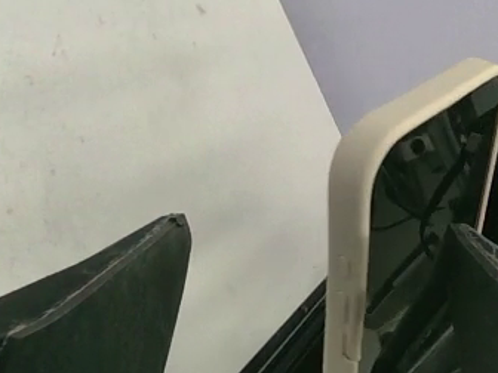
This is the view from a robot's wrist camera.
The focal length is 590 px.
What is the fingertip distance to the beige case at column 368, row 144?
Approximately 3.2 cm.

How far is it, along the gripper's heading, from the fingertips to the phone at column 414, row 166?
Approximately 1.3 cm.

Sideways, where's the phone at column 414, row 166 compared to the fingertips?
Right by 2.5 cm.

